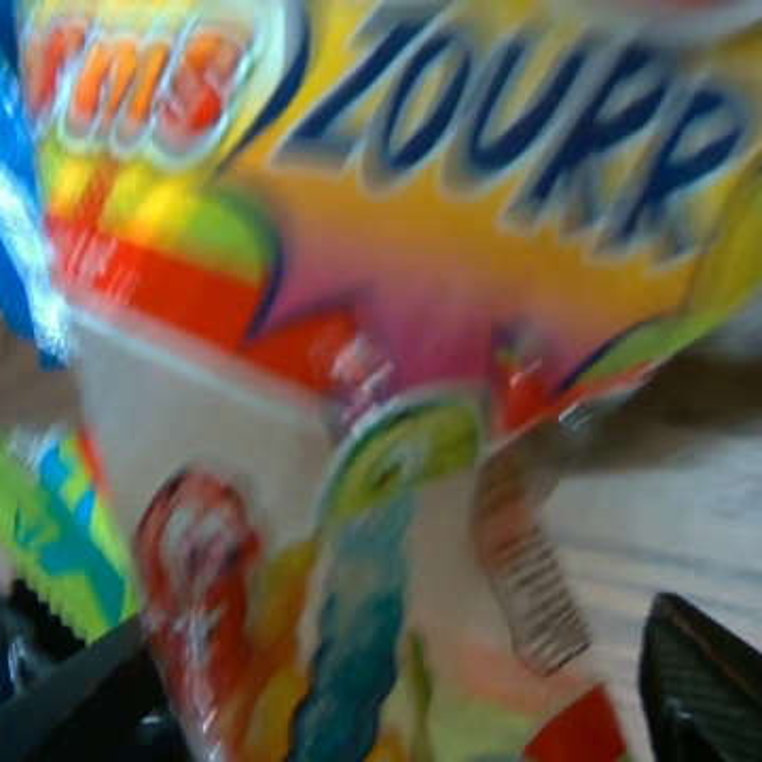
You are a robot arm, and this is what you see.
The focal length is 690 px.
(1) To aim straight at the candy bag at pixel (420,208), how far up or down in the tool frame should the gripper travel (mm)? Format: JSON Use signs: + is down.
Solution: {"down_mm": -60}
